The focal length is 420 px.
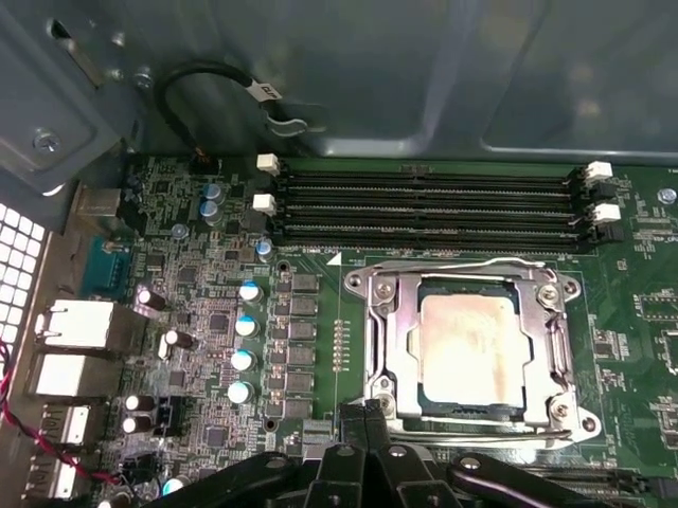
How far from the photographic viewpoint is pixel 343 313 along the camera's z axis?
18.1cm

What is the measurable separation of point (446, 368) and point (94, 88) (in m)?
0.162

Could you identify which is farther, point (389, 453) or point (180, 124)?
point (180, 124)

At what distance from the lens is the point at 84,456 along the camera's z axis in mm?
155

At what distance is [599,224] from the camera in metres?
0.178

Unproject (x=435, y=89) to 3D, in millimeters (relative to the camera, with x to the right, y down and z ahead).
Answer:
(39, -66, 164)

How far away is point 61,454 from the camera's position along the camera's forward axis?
0.139 metres

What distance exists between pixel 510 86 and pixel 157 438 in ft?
0.639

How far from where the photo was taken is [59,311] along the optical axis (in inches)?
6.02

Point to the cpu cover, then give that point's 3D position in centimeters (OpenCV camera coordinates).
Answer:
[393,328], at (2.3, 2.9, 17.3)

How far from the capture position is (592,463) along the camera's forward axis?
6.32 inches

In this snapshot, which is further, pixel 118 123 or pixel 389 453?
pixel 118 123

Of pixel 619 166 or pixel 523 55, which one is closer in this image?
pixel 523 55

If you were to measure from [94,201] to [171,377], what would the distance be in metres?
0.079

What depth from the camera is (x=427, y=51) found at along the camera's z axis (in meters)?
0.146

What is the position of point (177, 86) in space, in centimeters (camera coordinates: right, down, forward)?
(-6.1, -6.7, 16.1)

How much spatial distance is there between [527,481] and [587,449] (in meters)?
0.086

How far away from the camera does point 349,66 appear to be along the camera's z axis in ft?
0.510
